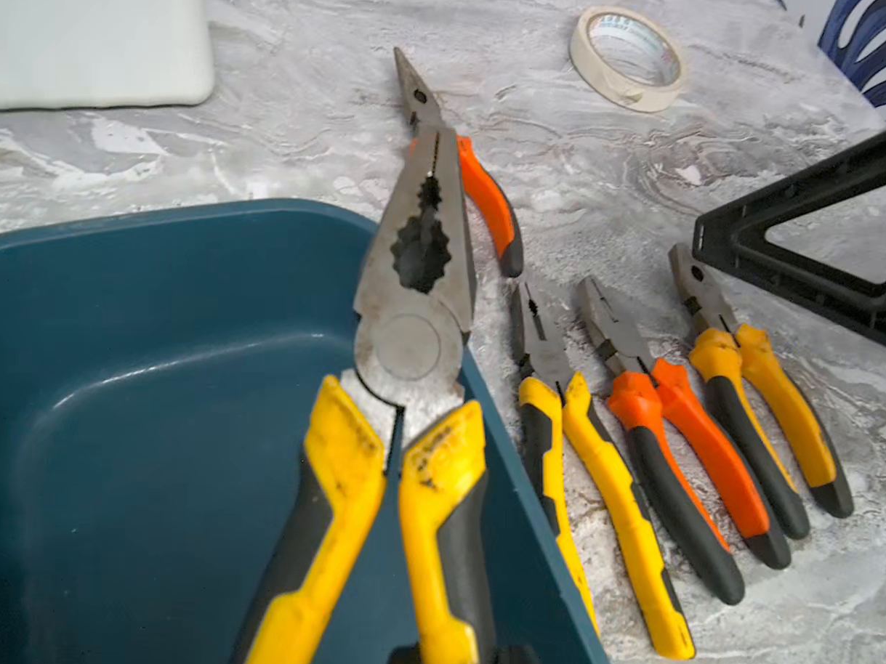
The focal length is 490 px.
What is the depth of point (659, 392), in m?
0.245
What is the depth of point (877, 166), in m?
0.163
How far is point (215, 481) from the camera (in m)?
0.185
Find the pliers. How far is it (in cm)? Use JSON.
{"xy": [554, 391], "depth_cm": 22.8}
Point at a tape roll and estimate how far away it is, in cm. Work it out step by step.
Position in the image: (626, 55)
Edge pixels: (574, 32), (681, 85)
Apparent span = √((681 - 574)² + (85 - 32)²) = 119 px
Physical span ≈ 9.2 cm
Depth = focal length × physical span / apparent span = 490 × 9.2 / 119 = 37.9 cm
